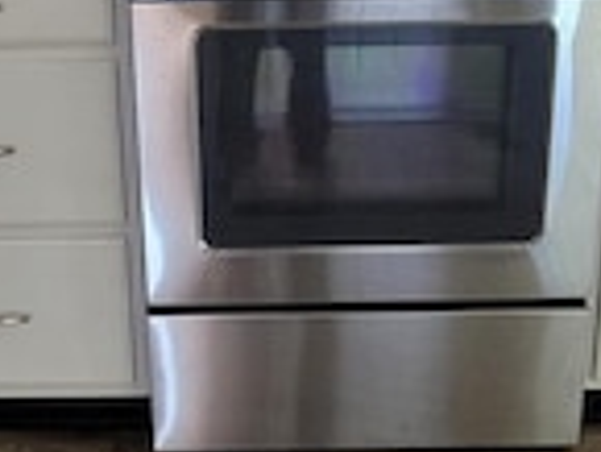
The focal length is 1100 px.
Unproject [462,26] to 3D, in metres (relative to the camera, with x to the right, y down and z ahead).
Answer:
(0.23, -0.29, 1.61)

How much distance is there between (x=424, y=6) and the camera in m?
1.59

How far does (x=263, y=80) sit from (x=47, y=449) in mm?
758

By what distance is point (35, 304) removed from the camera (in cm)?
178

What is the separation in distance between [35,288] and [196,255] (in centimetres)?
28

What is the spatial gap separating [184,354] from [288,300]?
0.19 m

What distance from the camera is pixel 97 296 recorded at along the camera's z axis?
70.1 inches

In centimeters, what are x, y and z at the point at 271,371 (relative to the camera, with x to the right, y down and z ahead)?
(-5, 24, 179)

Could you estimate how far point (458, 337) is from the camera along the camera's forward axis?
1.79 metres

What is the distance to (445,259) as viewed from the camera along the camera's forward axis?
173cm

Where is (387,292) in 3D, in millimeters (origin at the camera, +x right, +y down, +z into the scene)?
(135, 107, 1751)

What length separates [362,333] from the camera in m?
1.78

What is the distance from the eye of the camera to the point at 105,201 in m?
1.72

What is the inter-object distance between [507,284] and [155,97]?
627mm

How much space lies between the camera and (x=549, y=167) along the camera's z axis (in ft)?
5.57

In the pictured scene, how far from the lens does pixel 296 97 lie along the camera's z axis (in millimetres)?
1638

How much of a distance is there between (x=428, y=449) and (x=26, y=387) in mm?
693
